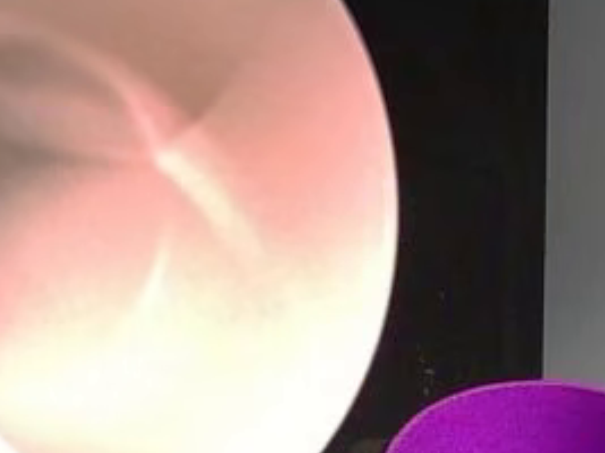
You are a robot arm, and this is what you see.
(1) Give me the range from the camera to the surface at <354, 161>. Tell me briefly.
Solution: Roughly 248 mm from the viewpoint.
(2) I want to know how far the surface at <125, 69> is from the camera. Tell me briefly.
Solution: 253 mm from the camera.
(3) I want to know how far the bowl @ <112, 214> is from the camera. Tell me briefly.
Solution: 264 mm or so.
